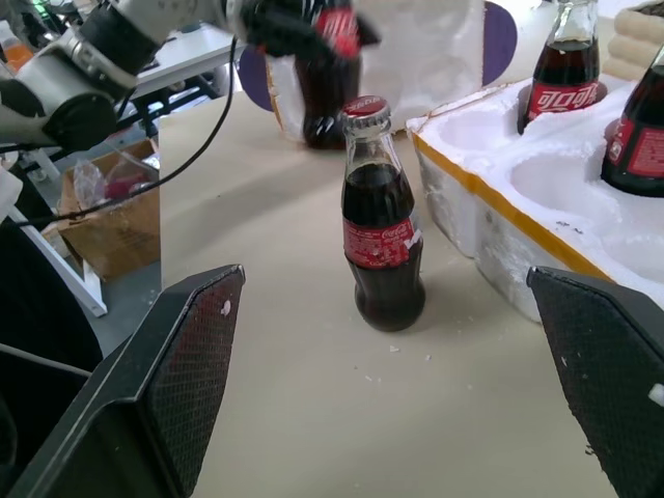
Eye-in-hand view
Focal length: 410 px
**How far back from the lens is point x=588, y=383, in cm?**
8 cm

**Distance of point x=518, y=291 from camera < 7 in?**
nope

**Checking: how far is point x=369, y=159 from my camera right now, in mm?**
245 mm

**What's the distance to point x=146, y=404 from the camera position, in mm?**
57 mm

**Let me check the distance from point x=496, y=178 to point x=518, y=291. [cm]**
9 cm

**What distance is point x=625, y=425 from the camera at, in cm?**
7 cm

